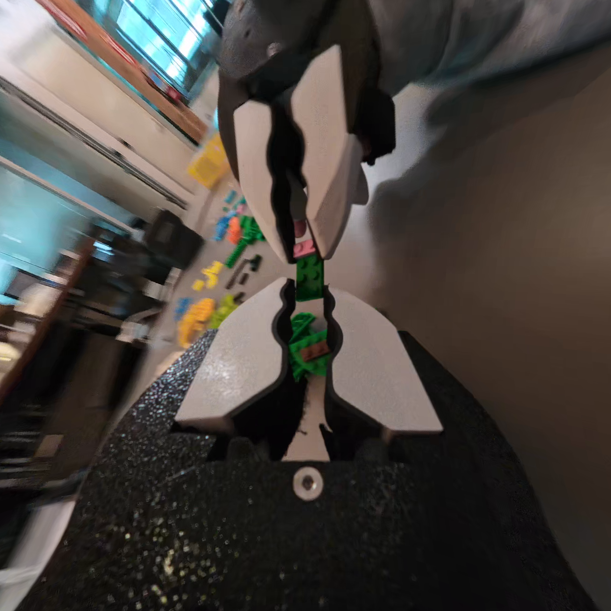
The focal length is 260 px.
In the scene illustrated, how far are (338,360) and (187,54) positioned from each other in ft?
20.716

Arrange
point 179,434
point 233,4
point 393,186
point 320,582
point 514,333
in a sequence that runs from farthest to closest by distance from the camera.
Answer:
1. point 393,186
2. point 233,4
3. point 514,333
4. point 179,434
5. point 320,582

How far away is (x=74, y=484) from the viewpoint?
37.2cm

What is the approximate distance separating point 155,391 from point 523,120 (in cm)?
23.6

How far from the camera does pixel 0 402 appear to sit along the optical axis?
1.115 metres

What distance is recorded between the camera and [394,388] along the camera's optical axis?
0.240 feet

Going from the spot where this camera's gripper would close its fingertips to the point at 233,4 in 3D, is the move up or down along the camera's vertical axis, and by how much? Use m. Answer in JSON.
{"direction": "up", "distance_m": 0.157}

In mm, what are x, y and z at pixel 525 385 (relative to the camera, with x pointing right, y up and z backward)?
(91, -33, -106)

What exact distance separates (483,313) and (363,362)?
0.278 ft

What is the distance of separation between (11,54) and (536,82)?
211.45 inches

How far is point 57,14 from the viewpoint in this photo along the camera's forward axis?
2.375 meters

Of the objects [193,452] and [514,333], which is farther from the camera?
[514,333]

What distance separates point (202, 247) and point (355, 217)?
13.93 inches

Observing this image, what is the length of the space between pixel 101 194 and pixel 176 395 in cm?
562.0

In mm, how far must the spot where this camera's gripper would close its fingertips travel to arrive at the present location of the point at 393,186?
128

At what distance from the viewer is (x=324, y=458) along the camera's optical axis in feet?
0.490

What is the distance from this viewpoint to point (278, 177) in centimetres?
13.8

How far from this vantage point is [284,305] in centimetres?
10.7

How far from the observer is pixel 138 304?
1.584ft

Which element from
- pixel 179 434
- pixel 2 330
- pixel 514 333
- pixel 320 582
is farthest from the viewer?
pixel 2 330

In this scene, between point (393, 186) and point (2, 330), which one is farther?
point (2, 330)

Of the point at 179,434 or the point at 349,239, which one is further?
the point at 349,239

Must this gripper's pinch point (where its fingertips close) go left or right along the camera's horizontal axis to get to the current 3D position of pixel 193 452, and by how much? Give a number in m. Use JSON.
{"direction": "left", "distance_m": 0.026}

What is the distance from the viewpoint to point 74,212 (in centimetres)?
326.3

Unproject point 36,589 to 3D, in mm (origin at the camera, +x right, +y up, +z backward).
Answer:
(-42, -44, -40)

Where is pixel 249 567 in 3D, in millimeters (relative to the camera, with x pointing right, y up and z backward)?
(-9, -40, -40)

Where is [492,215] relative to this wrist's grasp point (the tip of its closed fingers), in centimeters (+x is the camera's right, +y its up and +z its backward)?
(10.4, 4.1, -0.1)
